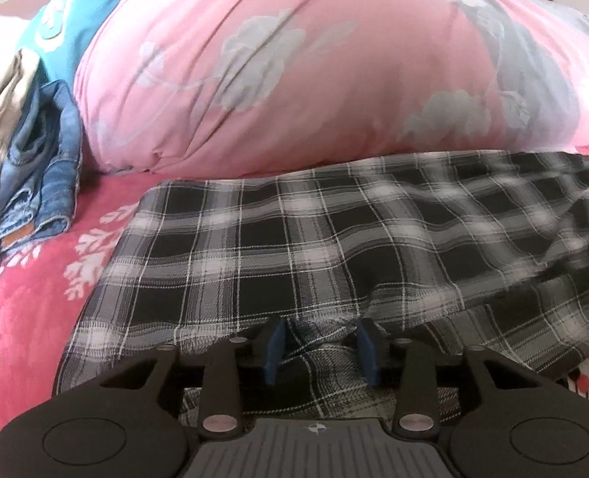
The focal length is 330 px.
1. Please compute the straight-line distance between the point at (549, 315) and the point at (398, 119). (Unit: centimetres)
23.4cm
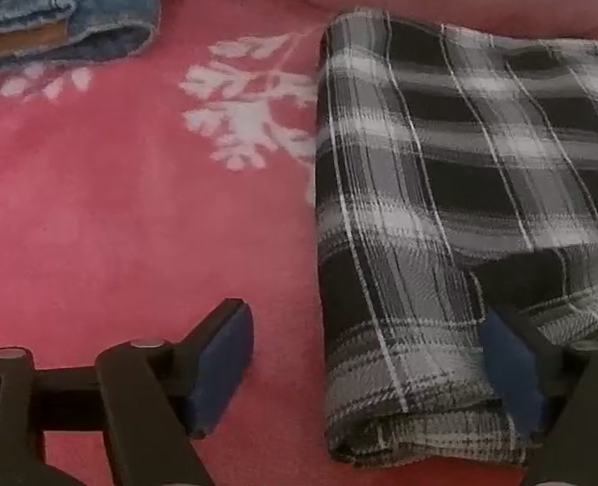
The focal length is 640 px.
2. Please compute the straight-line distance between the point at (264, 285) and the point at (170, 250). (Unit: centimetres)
3.5cm
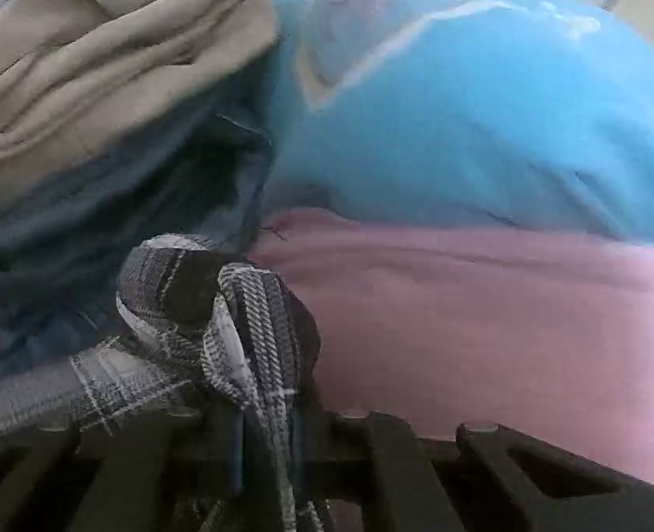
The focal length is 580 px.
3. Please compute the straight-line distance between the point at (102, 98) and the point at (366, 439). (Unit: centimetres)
17.7cm
